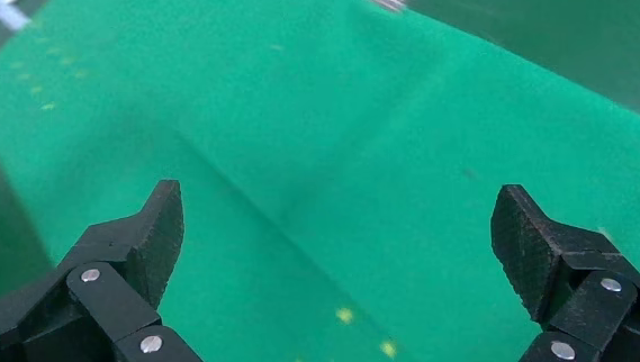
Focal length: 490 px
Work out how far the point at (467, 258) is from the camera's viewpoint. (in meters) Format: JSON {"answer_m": 0.46}
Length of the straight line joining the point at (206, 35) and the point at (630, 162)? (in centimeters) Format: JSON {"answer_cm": 57}
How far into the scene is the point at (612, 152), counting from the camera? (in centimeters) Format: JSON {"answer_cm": 44}
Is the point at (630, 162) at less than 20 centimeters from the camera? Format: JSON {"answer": false}
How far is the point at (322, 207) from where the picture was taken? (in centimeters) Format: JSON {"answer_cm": 55}
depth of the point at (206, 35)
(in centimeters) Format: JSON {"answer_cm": 73}
